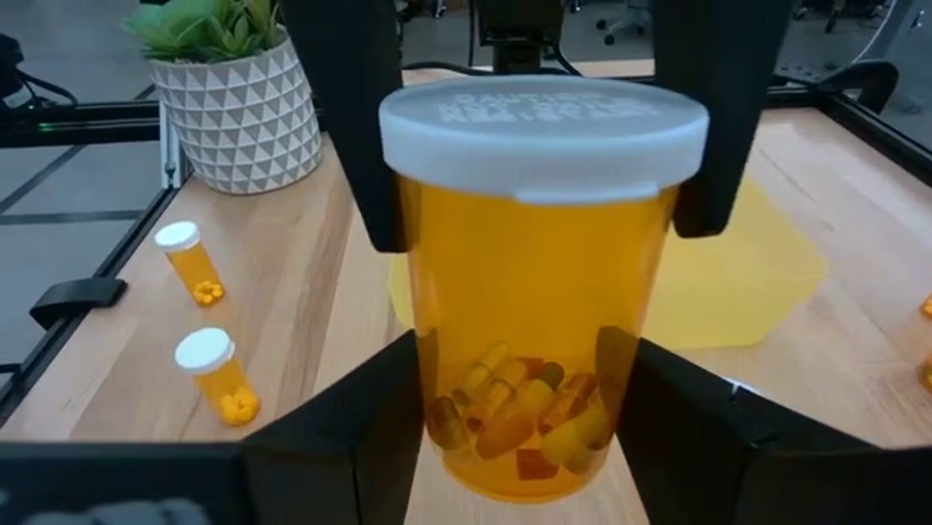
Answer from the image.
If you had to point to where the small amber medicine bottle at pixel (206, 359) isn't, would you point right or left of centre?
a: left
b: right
b
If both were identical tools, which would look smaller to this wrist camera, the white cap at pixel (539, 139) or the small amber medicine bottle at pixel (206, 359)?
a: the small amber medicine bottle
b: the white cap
a
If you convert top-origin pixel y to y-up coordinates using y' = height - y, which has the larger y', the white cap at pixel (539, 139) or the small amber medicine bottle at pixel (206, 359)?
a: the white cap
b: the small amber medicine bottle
a
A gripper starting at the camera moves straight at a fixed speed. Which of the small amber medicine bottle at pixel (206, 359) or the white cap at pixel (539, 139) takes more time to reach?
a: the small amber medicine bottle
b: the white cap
a
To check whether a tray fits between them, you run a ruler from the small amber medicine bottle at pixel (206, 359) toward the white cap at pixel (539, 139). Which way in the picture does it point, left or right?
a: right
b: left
a
